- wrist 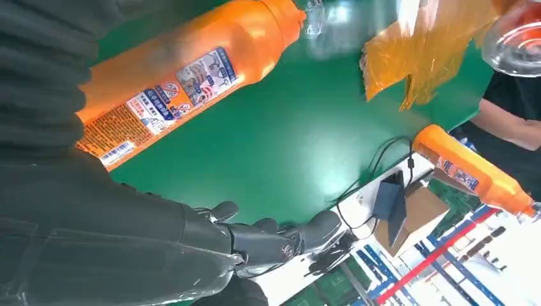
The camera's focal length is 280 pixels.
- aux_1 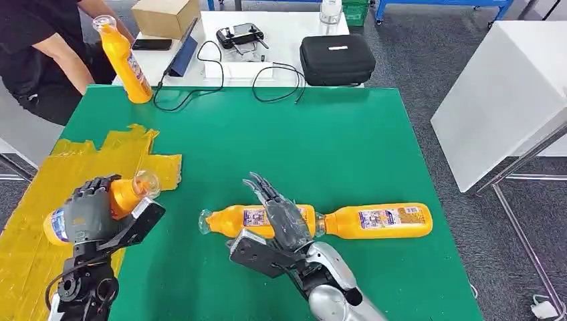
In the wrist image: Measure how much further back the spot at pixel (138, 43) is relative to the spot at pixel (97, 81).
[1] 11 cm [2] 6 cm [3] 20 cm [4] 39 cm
2

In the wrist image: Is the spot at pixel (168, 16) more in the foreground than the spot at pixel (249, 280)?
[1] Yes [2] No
1

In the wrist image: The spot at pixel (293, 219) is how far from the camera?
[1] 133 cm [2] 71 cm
2

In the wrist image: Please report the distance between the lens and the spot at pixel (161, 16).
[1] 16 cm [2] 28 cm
2

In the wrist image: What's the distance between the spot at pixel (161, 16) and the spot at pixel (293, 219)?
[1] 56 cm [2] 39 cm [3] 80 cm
1

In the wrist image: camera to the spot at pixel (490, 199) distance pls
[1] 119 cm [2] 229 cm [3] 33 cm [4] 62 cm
4

